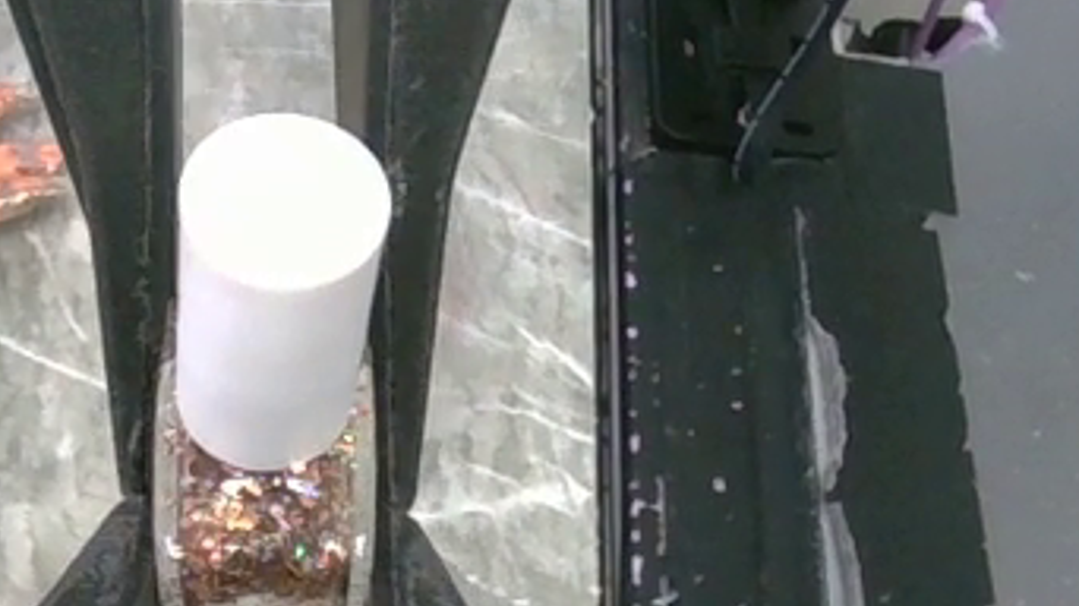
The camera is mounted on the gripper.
> A horizontal line sweeps up the photo from the bottom edge. Which of the bottle at column 263, row 512 or the white cap at column 282, row 184 does it touch first?
A. the white cap
B. the bottle
B
> Placing a thin print of this photo face down on a lightbox and looking down through the paper, which side would the bottle at column 263, row 512 appear on: left or right?
A. left
B. right
B
